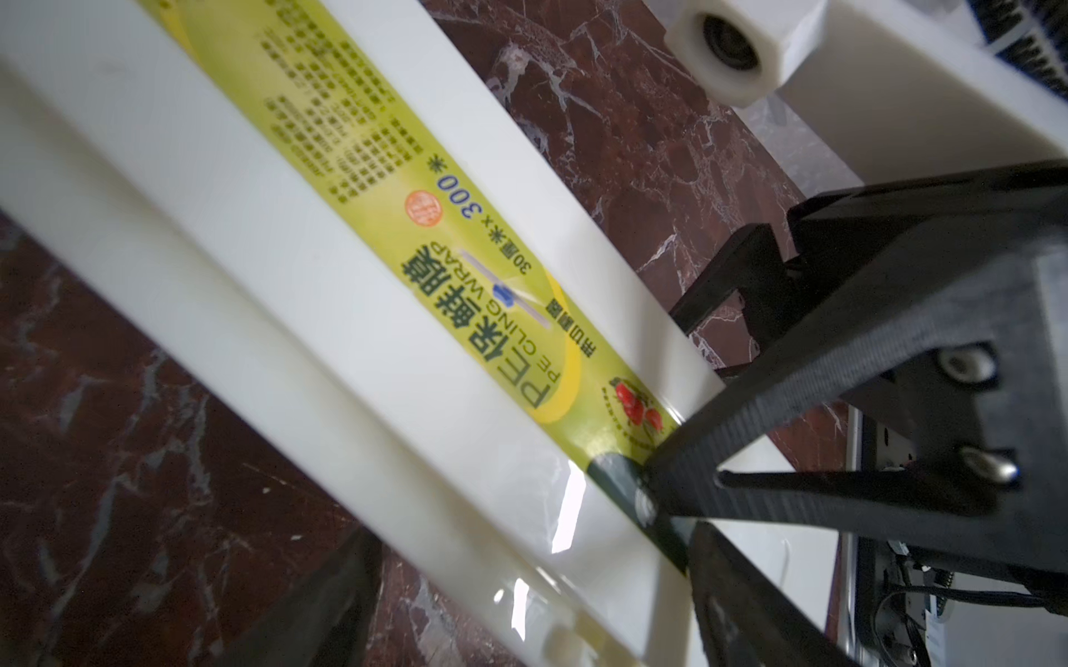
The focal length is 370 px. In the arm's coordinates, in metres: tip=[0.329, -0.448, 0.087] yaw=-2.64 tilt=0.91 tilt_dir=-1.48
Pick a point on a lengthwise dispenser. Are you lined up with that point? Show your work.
Lengthwise dispenser: pixel (347, 243)
Where the gripper would land if lowered vertically: (532, 542)
Error right in the picture: about -0.052 m
Error up in the picture: about 0.056 m
Picture right, in the arm's axes = (cos(yaw), sin(yaw)) = (cos(-2.64), sin(-2.64)) = (-0.877, -0.481)
Picture up, in the arm's axes = (-sin(yaw), cos(yaw)) = (0.481, -0.877)
Move = error right * picture right + error up * picture up = -0.052 * (-0.877, -0.481) + 0.056 * (0.481, -0.877) = (0.073, -0.024) m
New position = tip + move = (0.329, -0.448) + (0.073, -0.024) = (0.402, -0.472) m
Length of the move = sqrt(0.073^2 + (-0.024)^2) = 0.077 m
Lined up (within 0.02 m)? 0.077 >= 0.02, so no
